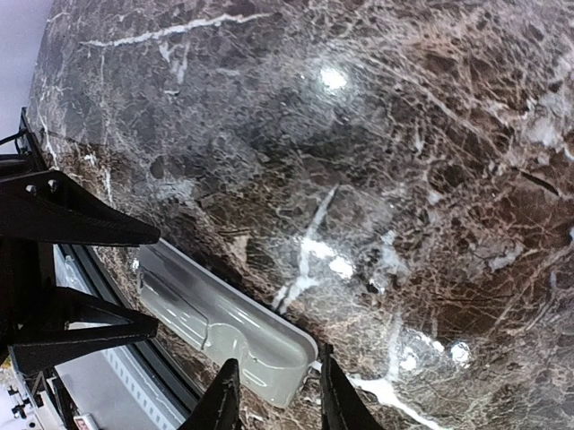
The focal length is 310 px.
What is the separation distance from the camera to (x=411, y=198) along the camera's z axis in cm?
11.3

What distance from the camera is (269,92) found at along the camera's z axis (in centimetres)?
14.2

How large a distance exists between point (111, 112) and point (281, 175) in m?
0.18

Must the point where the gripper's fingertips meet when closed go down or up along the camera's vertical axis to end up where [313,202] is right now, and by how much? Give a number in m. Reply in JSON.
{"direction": "up", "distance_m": 0.058}

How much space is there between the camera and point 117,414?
1.054ft

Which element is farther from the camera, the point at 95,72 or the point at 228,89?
the point at 95,72

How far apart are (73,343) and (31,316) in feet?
0.12

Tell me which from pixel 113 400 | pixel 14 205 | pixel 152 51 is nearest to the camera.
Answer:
pixel 14 205

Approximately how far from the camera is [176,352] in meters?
0.21

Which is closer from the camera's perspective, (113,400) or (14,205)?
(14,205)

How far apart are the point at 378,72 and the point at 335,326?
0.12 meters

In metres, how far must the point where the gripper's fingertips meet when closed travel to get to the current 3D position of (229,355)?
0.06

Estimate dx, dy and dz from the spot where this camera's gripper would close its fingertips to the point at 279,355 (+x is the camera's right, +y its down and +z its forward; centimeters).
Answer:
(0.0, 1.3, 3.9)

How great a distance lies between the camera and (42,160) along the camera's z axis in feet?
1.19

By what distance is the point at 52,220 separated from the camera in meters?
0.10

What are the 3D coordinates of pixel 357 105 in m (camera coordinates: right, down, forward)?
(0.033, -0.046, 0.119)

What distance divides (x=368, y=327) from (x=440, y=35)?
0.13 meters

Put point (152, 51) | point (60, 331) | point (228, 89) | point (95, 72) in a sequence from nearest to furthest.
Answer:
1. point (60, 331)
2. point (228, 89)
3. point (152, 51)
4. point (95, 72)

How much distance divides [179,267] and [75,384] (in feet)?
1.66

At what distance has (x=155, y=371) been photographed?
241 mm

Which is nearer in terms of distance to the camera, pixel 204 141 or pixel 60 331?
pixel 60 331

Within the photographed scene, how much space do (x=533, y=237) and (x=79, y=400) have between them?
2.332 ft

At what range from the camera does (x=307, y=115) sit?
0.13m

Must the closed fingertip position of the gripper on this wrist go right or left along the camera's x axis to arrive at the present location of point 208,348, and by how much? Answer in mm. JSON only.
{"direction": "left", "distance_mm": 38}

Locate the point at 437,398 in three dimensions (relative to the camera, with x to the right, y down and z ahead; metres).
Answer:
(0.073, 0.084, 0.111)

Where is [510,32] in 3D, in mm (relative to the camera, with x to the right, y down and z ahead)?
(89, -70, 80)

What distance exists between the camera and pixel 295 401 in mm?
155
